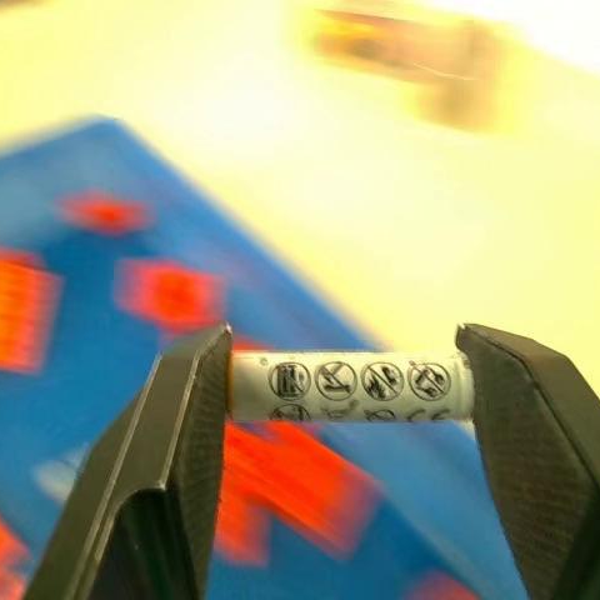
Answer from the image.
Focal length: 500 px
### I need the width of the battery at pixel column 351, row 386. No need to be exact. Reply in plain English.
My estimate is 13mm.

